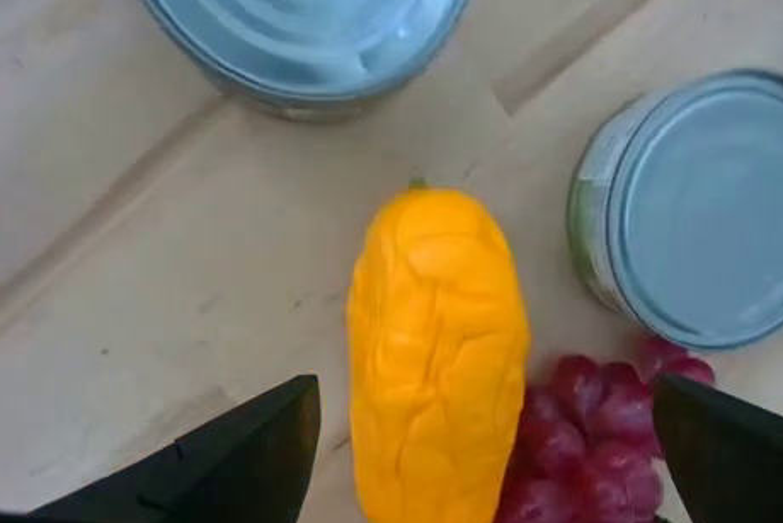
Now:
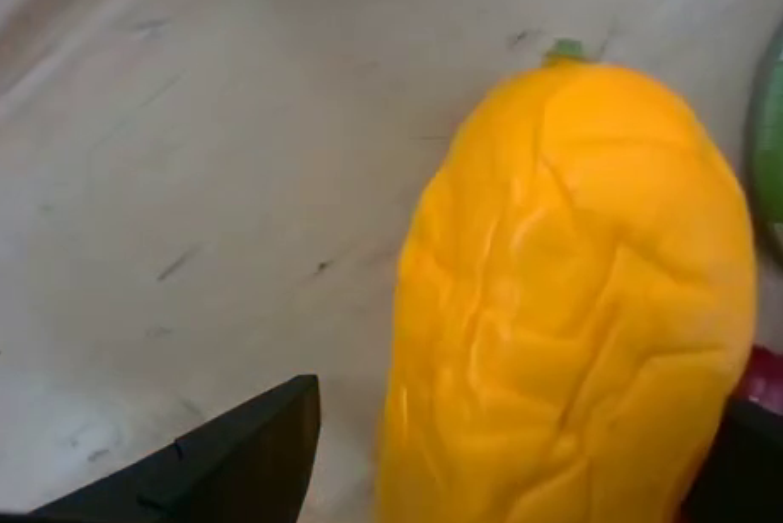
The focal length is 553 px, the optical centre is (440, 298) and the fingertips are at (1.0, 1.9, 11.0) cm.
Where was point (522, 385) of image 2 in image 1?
[401, 363]
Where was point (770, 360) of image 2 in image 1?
[590, 365]
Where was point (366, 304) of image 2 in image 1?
[326, 326]
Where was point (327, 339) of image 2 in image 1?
[302, 347]
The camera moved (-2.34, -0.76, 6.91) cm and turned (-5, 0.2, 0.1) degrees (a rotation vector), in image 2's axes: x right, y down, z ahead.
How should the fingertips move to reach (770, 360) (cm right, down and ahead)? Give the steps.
Match in image 1: (590, 365)
Lens distortion: small
Without the rotation = (590, 365) rotated by (5, -0.2, -0.1) degrees = (587, 316)
Shift in x = 587 - 770 = -183 px
Pixels from centre = 587 - 440 = 147 px
Depth = (focal length × move right - pixels from centre × move ahead) / shift = (553 × (-2.34) - 147 × 6.91) / (-183) = (-1294.02 - 1015.77) / (-183) = -2309.79 / (-183) = 12.6 cm
Right of the camera = (x - centre x) × depth / focal length = (770 - 440) × 12.6 / 553 = 7.5 cm
Down from the camera = (y - centre y) × depth / focal length = (360 - 298) × 12.6 / 553 = 1.4 cm
Offset = (right, down, depth) - fingertips = (7.5, 1.4, 12.6) - (1.0, 1.9, 11.0) = (6.5, -0.5, 1.6) cm
If I closed now, would that point be between the fingertips? no
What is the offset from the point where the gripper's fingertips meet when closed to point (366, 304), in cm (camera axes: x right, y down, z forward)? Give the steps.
Match in image 1: (326, 326)
Lens distortion: small
Without the rotation = (326, 326) rotated by (5, -0.2, -0.1) degrees = (324, 278)
Shift in x = 324 - 366 = -42 px
Pixels from centre = 324 - 440 = -116 px
Depth = (focal length × move right - pixels from centre × move ahead) / shift = (553 × (-2.34) - (-116) × 6.91) / (-42) = (-1294.02 - (-801.56)) / (-42) = -492.46 / (-42) = 11.7 cm
Right of the camera = (x - centre x) × depth / focal length = (366 - 440) × 11.7 / 553 = -1.6 cm
Down from the camera = (y - centre y) × depth / focal length = (304 - 298) × 11.7 / 553 = 0.1 cm
Offset = (right, down, depth) - fingertips = (-1.6, 0.1, 11.7) - (1.0, 1.9, 11.0) = (-2.6, -1.8, 0.7) cm
If I closed now, would that point be between the fingertips? maybe
